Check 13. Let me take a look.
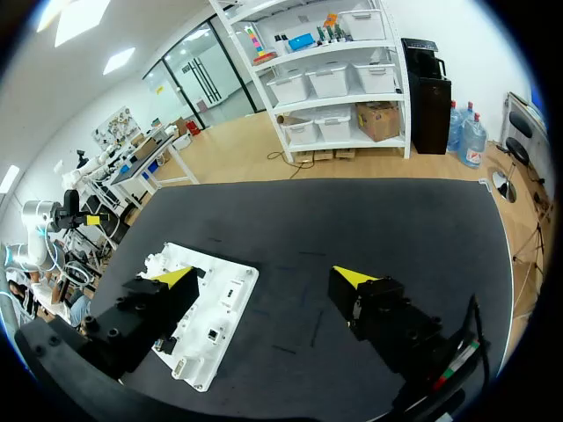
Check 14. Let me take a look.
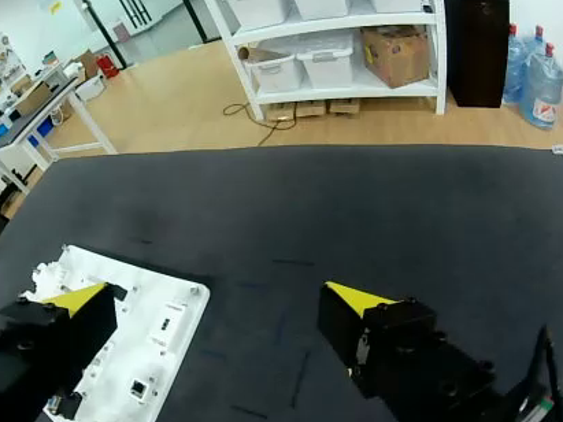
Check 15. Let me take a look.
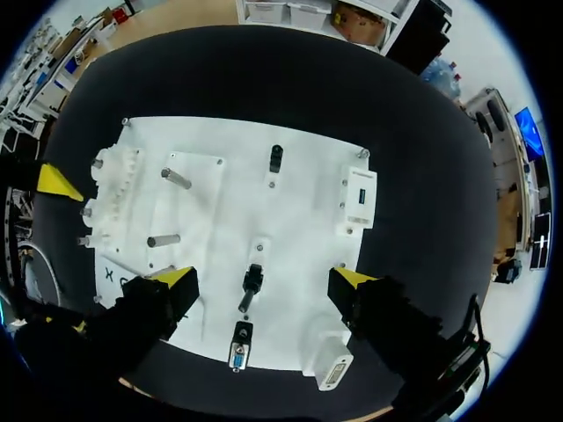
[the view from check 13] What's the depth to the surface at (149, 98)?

By my estimate, the surface at (149, 98) is 2.75 m from the camera.

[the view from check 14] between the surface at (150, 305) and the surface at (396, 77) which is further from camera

Of the surface at (150, 305) and the surface at (396, 77), the more distant from the viewpoint is the surface at (396, 77).

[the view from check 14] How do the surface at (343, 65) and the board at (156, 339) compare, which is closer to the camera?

Between the surface at (343, 65) and the board at (156, 339), the one closer to the camera is the board at (156, 339).

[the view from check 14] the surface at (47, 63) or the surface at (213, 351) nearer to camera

Between the surface at (47, 63) and the surface at (213, 351), the one that comes first in depth is the surface at (213, 351).

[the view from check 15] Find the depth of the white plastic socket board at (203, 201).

The distance between the lens and the white plastic socket board at (203, 201) is 0.16 m.

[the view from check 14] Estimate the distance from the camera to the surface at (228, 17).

The depth at the surface at (228, 17) is 1.26 m.

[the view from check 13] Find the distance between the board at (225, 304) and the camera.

By my estimate, the board at (225, 304) is 0.26 m from the camera.

